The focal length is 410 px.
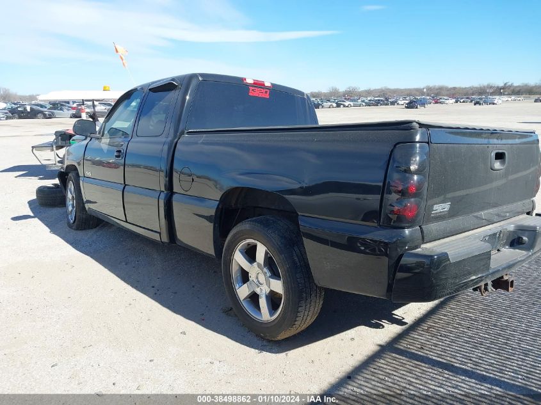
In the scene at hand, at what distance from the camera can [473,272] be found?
244cm

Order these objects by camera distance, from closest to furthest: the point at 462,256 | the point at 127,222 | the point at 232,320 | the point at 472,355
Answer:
1. the point at 462,256
2. the point at 472,355
3. the point at 232,320
4. the point at 127,222

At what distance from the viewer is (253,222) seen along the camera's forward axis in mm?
2939

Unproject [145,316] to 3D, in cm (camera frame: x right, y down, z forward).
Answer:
(-104, 95, 342)

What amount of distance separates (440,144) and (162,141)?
2.42 metres

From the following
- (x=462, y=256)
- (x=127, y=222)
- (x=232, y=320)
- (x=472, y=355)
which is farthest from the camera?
(x=127, y=222)

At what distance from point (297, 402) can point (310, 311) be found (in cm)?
58

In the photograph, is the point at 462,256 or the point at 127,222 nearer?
the point at 462,256

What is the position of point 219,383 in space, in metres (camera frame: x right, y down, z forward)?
(-0.31, 1.12, 2.56)

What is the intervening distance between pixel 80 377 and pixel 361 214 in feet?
6.72

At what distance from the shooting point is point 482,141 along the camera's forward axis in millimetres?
2637

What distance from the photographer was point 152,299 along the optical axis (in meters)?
3.74

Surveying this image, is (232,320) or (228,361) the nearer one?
(228,361)

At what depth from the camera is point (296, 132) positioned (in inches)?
106

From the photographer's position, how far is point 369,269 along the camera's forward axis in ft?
7.70

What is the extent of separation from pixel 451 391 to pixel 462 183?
1.24 metres

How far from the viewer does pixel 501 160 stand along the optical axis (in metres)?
2.82

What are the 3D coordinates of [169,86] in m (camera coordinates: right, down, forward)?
(-0.97, -1.12, 3.97)

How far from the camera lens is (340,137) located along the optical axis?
7.96 ft

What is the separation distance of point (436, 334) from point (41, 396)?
268 centimetres

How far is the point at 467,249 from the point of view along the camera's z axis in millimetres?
2418

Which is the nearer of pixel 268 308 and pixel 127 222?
pixel 268 308

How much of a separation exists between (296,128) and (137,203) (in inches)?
79.5
